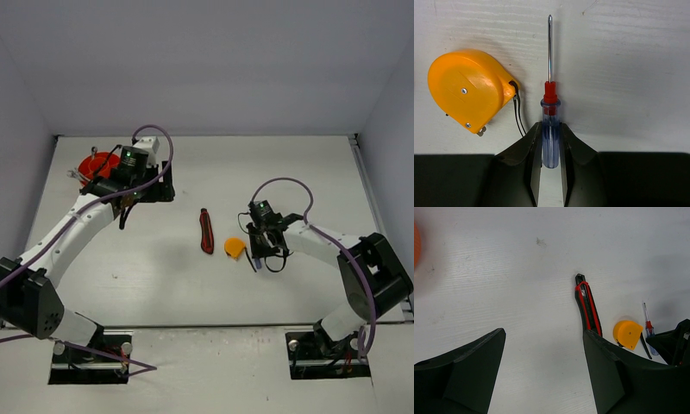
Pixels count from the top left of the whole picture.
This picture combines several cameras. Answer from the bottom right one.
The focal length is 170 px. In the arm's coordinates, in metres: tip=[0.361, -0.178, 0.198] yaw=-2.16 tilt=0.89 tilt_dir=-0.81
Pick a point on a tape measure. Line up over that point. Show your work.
Tape measure: at (627, 333)
Where the gripper would land: (523, 319)
Gap right in the picture ~ 0.214 m
Gap up in the picture ~ -0.030 m
Picture right, in the arm's axes = (cos(yaw), sin(yaw)) = (cos(-2.16), sin(-2.16)) = (-0.556, -0.831)
Picture up, in the arm's axes = (-sin(yaw), cos(yaw)) = (0.831, -0.556)
Move = gap right * picture right + gap up * picture up = 0.214 * (-0.556, -0.831) + (-0.030) * (0.831, -0.556) = (-0.144, -0.161) m
Target = tip + move = (0.361, -0.178) + (-0.144, -0.161) = (0.217, -0.339) m
Distance to move = sqrt((-0.144)**2 + (-0.161)**2) = 0.216 m
Lined up before the move (within 0.02 m)? 0.216 >= 0.02, so no
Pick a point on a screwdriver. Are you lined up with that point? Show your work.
Screwdriver: at (648, 330)
Where the gripper would land: (523, 319)
Gap right in the picture ~ 0.280 m
Gap up in the picture ~ -0.026 m
Picture right, in the arm's axes = (cos(yaw), sin(yaw)) = (cos(-2.16), sin(-2.16)) = (-0.556, -0.831)
Picture up, in the arm's axes = (-sin(yaw), cos(yaw)) = (0.831, -0.556)
Move = gap right * picture right + gap up * picture up = 0.280 * (-0.556, -0.831) + (-0.026) * (0.831, -0.556) = (-0.177, -0.218) m
Target = tip + move = (0.361, -0.178) + (-0.177, -0.218) = (0.184, -0.396) m
Distance to move = sqrt((-0.177)**2 + (-0.218)**2) = 0.281 m
Lined up (within 0.02 m)? 0.281 >= 0.02, so no
